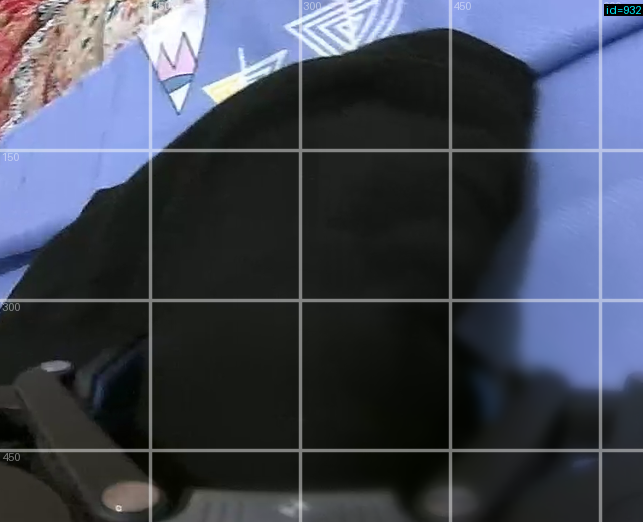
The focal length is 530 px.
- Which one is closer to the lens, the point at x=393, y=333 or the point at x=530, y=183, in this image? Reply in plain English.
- Pretty sure it's the point at x=393, y=333.
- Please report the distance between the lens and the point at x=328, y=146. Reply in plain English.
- Estimated at 5.7 inches.
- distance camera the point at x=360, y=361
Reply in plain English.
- Its depth is about 3.9 inches.
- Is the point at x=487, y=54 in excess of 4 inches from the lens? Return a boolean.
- true
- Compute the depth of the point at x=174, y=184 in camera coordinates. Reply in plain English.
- Roughly 6.6 inches from the viewpoint.
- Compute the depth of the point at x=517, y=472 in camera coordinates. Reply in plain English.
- Roughly 2.6 inches from the viewpoint.
